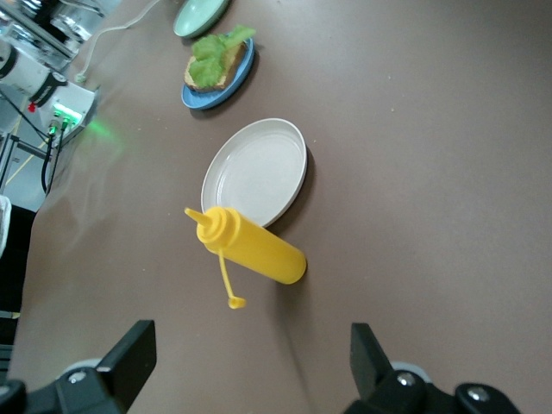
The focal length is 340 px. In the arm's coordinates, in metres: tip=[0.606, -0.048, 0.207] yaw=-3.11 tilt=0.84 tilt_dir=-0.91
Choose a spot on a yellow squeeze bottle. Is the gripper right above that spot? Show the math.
Yellow squeeze bottle: at (228, 235)
Going straight down, the gripper lands at: (386, 362)
Offset right in the picture ≈ -0.095 m
Offset up in the picture ≈ 0.110 m
Picture right, in the arm's axes = (cos(yaw), sin(yaw)) = (cos(-3.11), sin(-3.11)) = (-1.000, -0.032)
Picture up, in the arm's axes = (-sin(yaw), cos(yaw)) = (0.032, -1.000)
Move = offset right * picture right + offset up * picture up = -0.095 * (-1.000, -0.032) + 0.110 * (0.032, -1.000) = (0.099, -0.107) m
Goal = tip + move = (0.606, -0.048) + (0.099, -0.107) = (0.705, -0.155) m
Distance to move = sqrt(0.099^2 + (-0.107)^2) = 0.146 m
Lined up (within 0.02 m)? 0.146 >= 0.02, so no
